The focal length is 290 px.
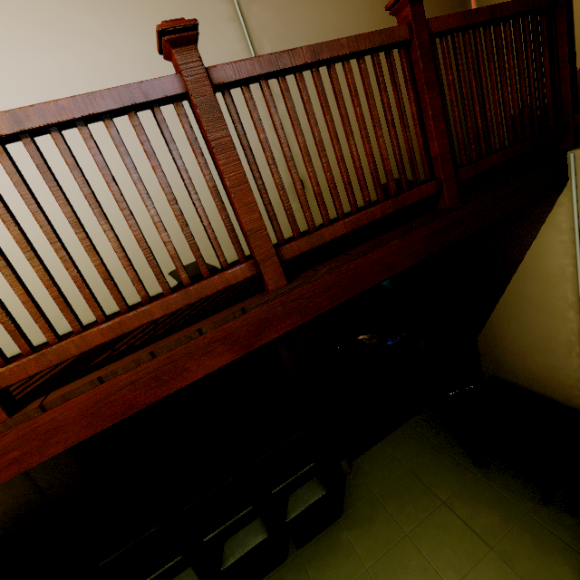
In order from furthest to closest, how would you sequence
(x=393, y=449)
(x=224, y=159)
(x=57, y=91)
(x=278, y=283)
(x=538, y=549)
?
1. (x=393, y=449)
2. (x=538, y=549)
3. (x=57, y=91)
4. (x=278, y=283)
5. (x=224, y=159)

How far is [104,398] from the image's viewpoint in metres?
1.14

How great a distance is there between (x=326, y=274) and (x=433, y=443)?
3387 millimetres

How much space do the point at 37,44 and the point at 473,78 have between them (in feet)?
9.37

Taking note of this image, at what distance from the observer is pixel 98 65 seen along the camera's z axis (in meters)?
2.15

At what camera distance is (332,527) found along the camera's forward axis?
10.4ft

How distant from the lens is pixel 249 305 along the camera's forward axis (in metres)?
1.31

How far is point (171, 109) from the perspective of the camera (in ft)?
7.77

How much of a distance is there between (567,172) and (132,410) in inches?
119

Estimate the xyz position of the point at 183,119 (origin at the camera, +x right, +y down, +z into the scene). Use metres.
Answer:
(-0.42, -0.67, 1.13)

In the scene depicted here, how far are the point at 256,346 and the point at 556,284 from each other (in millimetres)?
2599

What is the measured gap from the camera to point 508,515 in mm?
2725

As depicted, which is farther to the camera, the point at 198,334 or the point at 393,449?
the point at 393,449

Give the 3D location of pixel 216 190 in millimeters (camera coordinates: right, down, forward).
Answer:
(-310, -416, 1217)

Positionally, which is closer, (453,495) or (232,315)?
(232,315)

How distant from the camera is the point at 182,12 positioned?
2.30m

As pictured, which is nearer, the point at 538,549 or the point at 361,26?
the point at 538,549

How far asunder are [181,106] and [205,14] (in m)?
1.98

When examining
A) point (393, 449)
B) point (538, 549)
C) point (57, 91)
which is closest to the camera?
point (57, 91)

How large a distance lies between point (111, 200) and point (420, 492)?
4170 mm

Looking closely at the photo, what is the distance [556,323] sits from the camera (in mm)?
2527

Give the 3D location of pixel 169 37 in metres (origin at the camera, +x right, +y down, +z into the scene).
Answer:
(-0.43, -0.90, 1.04)

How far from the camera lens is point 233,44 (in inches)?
97.1
